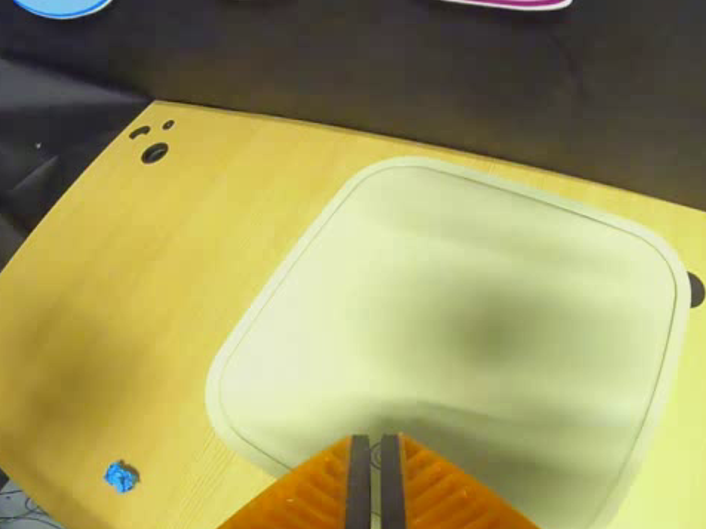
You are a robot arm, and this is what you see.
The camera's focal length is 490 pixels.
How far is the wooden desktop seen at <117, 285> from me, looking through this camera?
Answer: ~618mm
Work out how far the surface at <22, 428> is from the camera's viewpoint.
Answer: ~505mm
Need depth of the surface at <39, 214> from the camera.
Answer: ~997mm
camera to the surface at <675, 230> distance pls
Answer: ~513mm
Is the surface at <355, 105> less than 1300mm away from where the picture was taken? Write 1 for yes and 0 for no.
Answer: 1
